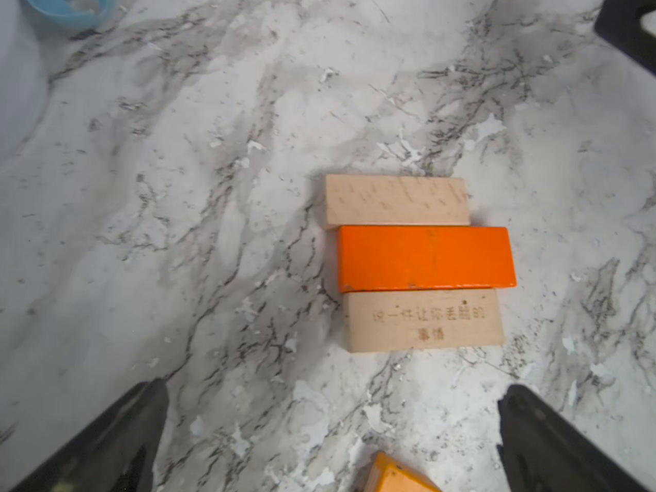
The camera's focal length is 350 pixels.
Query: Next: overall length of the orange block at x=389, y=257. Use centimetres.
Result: 9.1 cm.
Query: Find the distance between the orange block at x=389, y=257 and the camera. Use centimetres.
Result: 17.0 cm.
